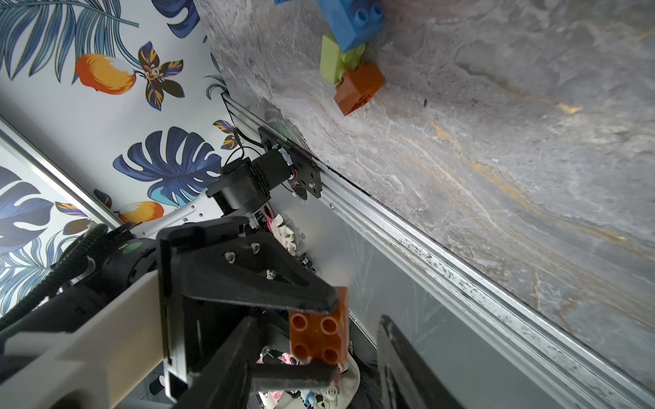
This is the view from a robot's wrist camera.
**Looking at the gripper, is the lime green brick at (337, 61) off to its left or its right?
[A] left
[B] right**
B

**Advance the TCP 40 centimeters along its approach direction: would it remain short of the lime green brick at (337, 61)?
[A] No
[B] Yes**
A

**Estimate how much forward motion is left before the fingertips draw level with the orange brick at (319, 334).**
1.1 centimeters.

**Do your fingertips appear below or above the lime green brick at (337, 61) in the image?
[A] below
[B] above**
A

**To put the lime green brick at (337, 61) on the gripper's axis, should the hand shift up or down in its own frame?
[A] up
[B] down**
A

